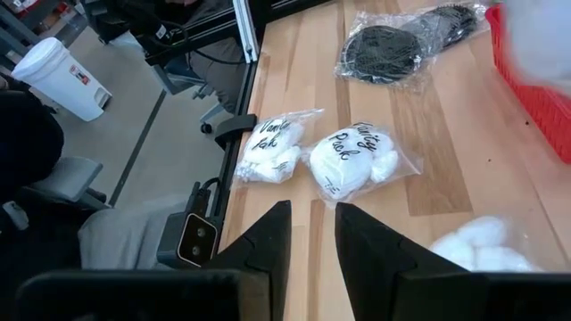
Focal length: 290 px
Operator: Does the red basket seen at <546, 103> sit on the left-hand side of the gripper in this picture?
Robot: no
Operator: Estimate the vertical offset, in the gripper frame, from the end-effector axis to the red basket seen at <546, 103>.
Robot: 0.8 inches up
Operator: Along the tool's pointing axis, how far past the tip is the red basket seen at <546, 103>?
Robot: 4.5 inches
